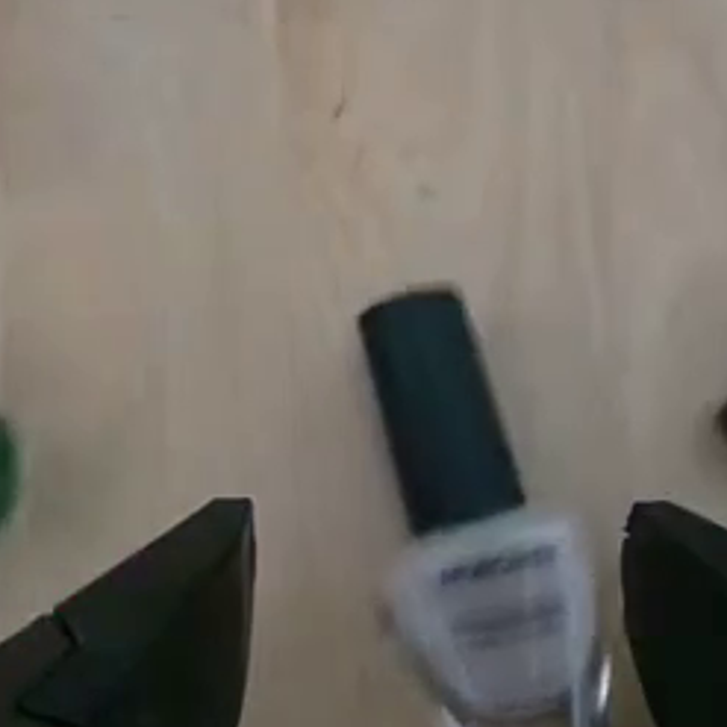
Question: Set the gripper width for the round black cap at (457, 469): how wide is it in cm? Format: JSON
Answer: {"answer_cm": 1.4}

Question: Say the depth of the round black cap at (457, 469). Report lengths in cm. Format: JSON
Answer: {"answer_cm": 11.7}

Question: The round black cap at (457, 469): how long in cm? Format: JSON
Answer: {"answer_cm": 3.1}

